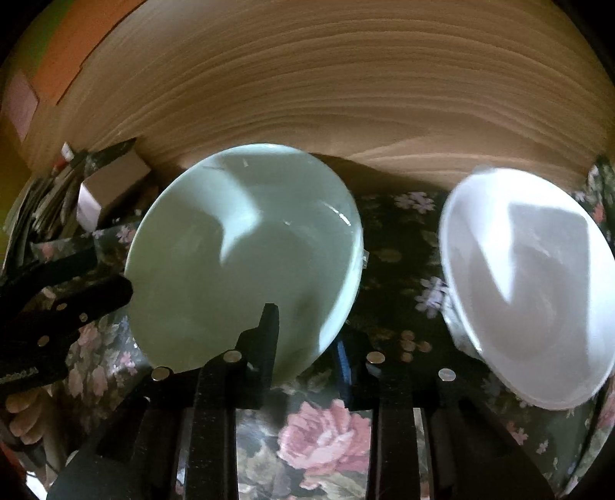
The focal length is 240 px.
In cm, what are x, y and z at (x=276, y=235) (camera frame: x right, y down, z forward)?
(-1.6, -1.3, 15.2)

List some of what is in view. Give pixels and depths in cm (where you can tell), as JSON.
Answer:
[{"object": "white bowl", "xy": [527, 285]}, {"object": "floral cloth", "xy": [323, 435], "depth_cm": 9.9}, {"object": "pale green bowl", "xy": [246, 254], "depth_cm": 15.7}, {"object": "wooden back panel", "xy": [346, 96], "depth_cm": 12.6}]

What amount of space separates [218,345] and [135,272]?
0.073m

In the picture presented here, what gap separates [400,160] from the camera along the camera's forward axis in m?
0.157

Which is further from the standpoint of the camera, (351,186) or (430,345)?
(351,186)

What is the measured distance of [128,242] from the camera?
16.6cm

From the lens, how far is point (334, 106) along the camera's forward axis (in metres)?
0.135

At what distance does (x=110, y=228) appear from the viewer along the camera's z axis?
0.157m

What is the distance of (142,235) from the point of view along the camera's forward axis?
135 mm

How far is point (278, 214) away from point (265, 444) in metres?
0.142

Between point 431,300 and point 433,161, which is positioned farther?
point 433,161

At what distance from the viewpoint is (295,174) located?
0.433 ft

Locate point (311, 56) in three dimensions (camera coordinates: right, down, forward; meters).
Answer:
(0.006, -0.120, 0.106)

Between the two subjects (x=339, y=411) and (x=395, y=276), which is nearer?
(x=339, y=411)

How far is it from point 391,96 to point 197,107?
0.471ft

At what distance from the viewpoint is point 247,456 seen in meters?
0.098

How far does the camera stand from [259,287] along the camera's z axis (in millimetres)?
147

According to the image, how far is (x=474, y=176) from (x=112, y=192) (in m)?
0.269
